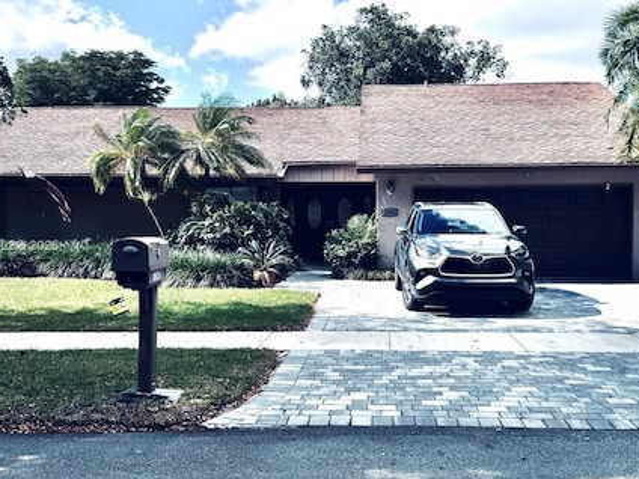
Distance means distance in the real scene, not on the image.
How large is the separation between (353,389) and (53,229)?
16661mm

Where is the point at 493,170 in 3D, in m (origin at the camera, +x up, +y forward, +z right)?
(1.58, 17.39, 4.02)

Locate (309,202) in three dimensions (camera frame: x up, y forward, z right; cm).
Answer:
(107, 2212, -28)

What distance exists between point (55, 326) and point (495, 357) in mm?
5948

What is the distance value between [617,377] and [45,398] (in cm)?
526

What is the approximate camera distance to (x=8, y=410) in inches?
237

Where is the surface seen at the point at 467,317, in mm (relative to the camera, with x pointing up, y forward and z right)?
(-1192, 11551, 2281)

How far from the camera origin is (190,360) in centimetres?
797

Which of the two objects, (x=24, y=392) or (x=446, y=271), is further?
(x=446, y=271)

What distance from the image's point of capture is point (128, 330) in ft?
33.3

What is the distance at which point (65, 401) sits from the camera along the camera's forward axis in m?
6.27

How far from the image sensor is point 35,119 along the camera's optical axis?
937 inches

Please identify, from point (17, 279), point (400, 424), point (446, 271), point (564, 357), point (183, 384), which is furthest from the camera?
point (17, 279)

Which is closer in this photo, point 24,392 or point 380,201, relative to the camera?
point 24,392

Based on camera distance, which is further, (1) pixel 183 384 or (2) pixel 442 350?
(2) pixel 442 350

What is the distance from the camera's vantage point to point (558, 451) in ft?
16.6

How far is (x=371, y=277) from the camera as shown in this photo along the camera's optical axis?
17100 mm

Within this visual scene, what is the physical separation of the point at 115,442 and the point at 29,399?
1.38 meters

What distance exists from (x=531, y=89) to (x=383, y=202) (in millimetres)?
7326

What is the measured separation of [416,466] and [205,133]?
14.2 meters

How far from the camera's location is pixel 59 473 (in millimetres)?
4702

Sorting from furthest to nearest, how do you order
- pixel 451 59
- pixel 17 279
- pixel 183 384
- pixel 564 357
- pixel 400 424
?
pixel 451 59 > pixel 17 279 > pixel 564 357 > pixel 183 384 > pixel 400 424

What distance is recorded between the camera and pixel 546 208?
58.0 feet
